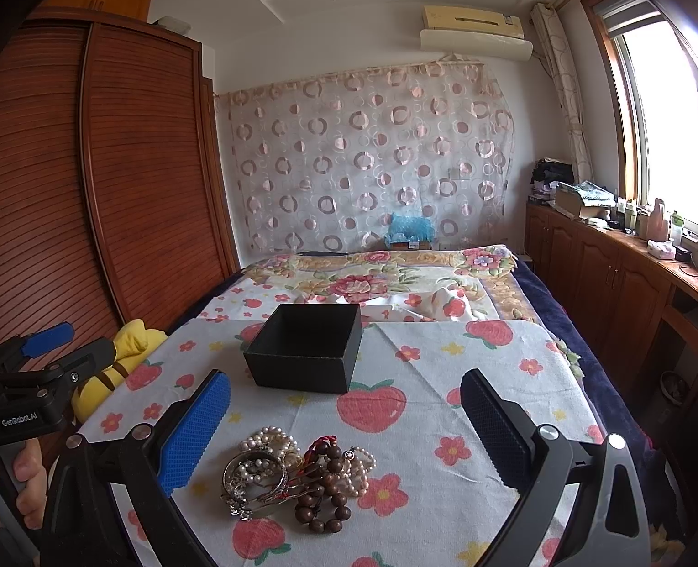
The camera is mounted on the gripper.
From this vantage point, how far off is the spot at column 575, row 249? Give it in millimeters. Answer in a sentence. The spot at column 575, row 249 appears at a camera distance of 1256 mm.
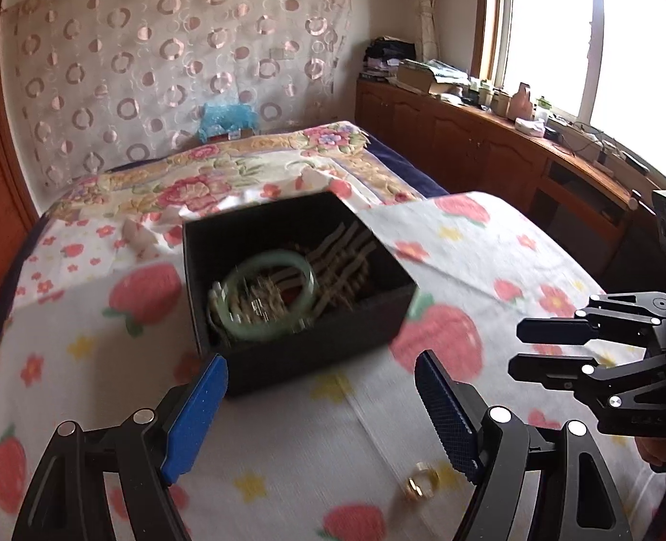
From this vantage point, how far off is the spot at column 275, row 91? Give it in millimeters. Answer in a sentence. The spot at column 275, row 91 appears at a camera distance of 1707 mm.
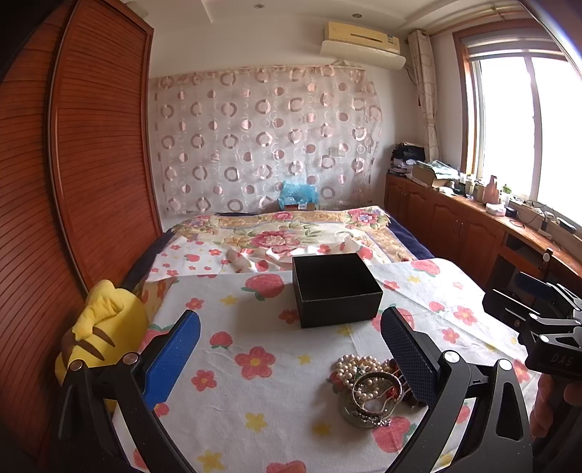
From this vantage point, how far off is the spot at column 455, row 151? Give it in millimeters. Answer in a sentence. The spot at column 455, row 151 appears at a camera distance of 1518 mm.
